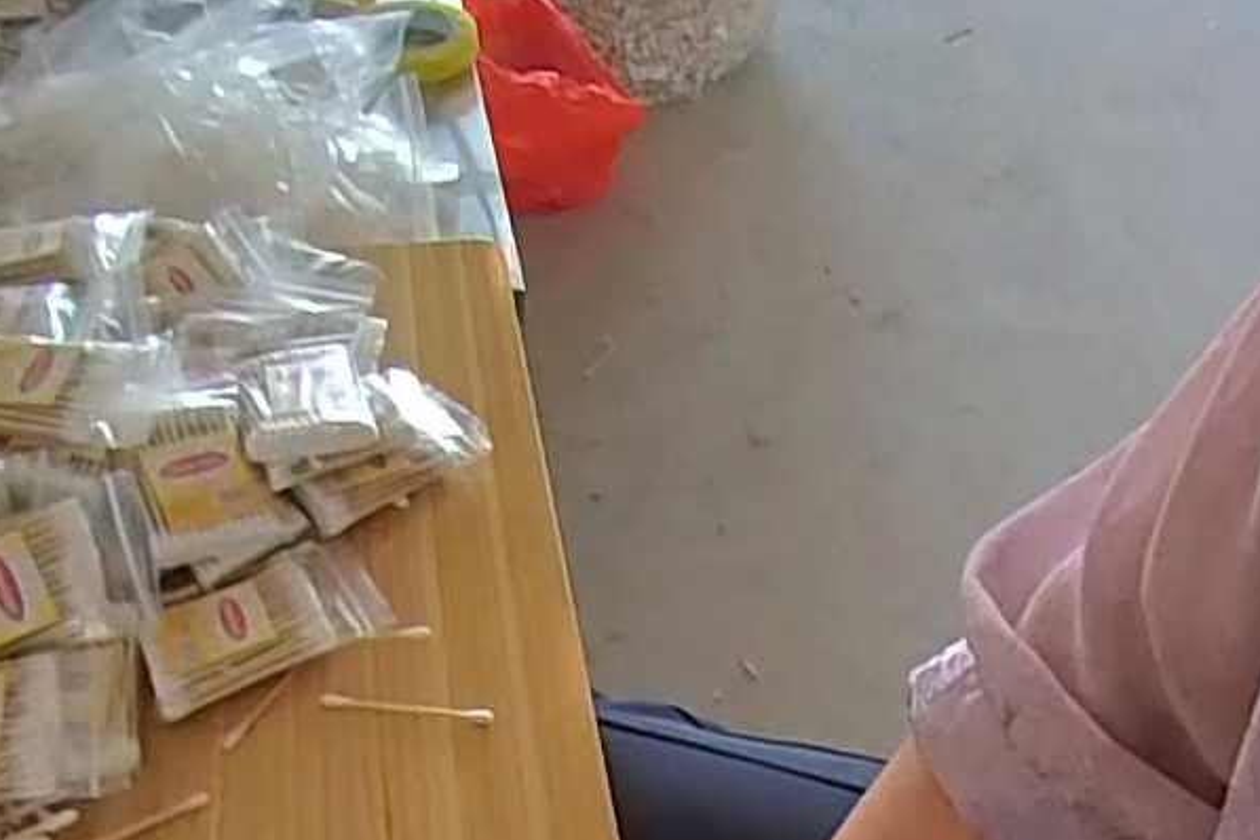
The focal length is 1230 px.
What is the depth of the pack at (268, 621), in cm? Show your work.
Edge pixels: (147, 676), (373, 579)
Real size ≈ 10.8 cm
Size in the image = √((373 - 147)² + (676 - 579)²) = 246 px
Depth = focal length · real size / size in the image = 1230 · 10.8 / 246 = 54.0 cm
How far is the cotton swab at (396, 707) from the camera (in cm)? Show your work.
Edge pixels: (318, 699), (496, 717)
Real size ≈ 7.6 cm
Size in the image = √((496 - 318)² + (717 - 699)²) = 179 px
Depth = focal length · real size / size in the image = 1230 · 7.6 / 179 = 52.2 cm
